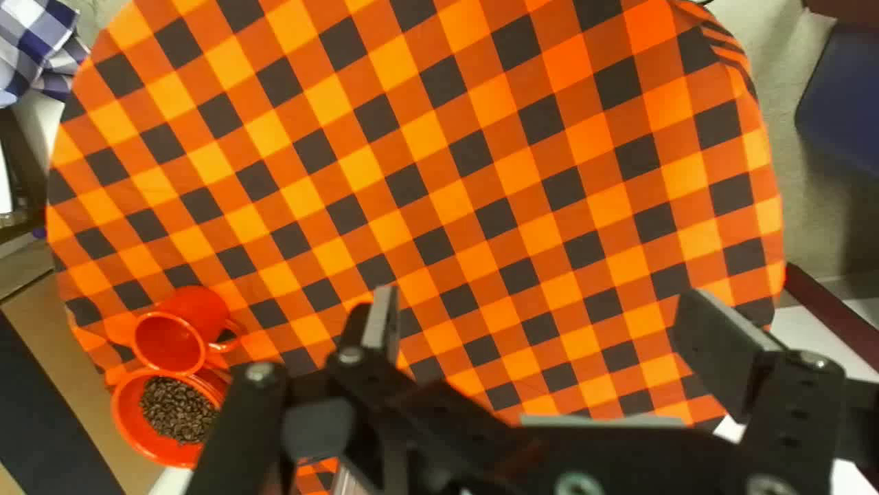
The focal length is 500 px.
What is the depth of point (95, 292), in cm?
66.7
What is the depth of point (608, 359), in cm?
64.2
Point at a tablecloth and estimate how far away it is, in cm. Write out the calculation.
Location: (426, 199)
Endpoints: (47, 212), (781, 212)
Span in the image = 781 - 47 = 734 px
Real span ≈ 85.2 cm
Distance = focal length × real span / span in the image = 500 × 85.2 / 734 = 58.0 cm
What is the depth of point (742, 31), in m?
1.124
